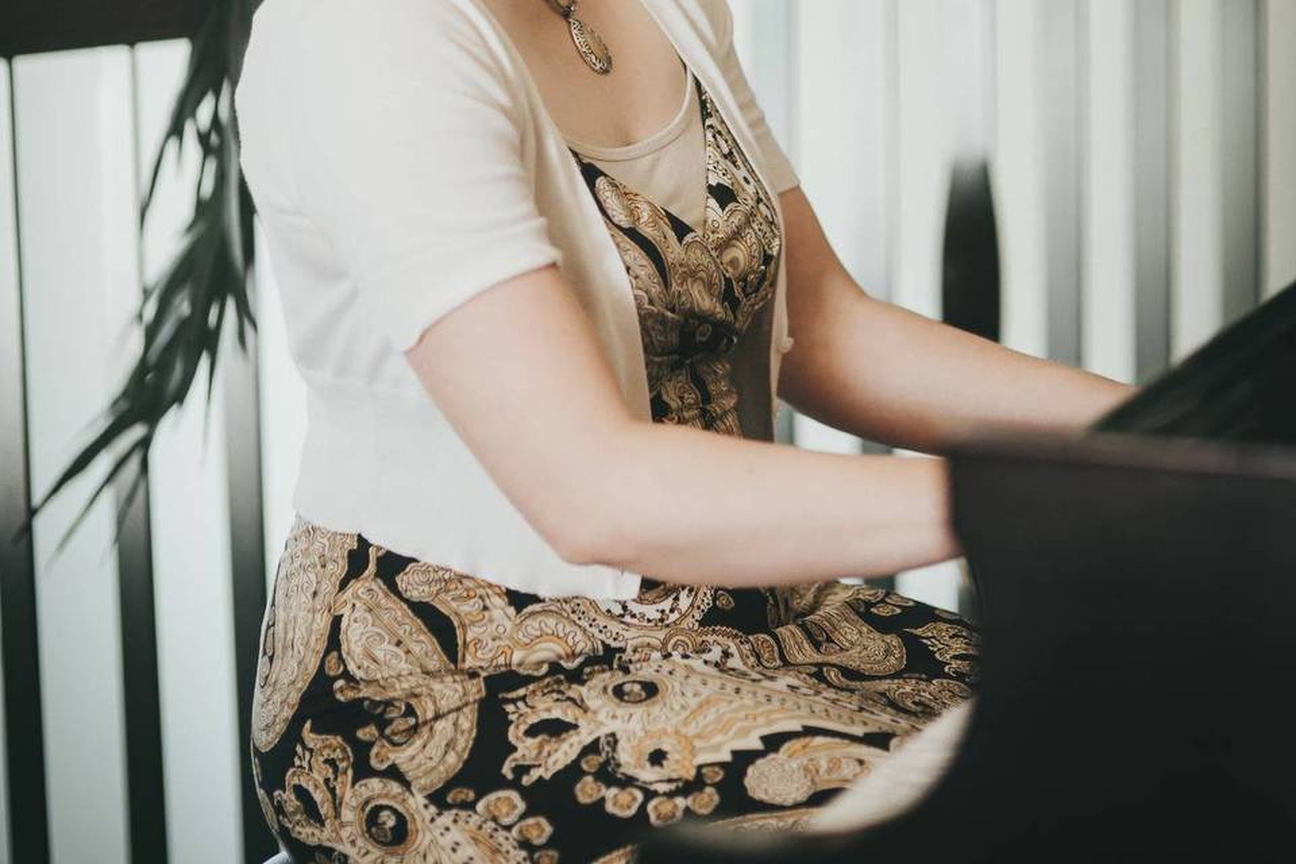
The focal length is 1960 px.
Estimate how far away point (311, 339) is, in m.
1.24
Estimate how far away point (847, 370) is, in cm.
149.0
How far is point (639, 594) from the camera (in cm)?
119.1
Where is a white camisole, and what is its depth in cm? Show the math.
Location: (663, 161)
Edges: (571, 147), (705, 162)
Size in pixels = sqrt((705 - 571)^2 + (162 - 147)^2) = 135 px
Physical size ≈ 9.0 cm
Depth = focal length * physical size / size in pixels = 1960 * 9.0 / 135 = 130.7 cm
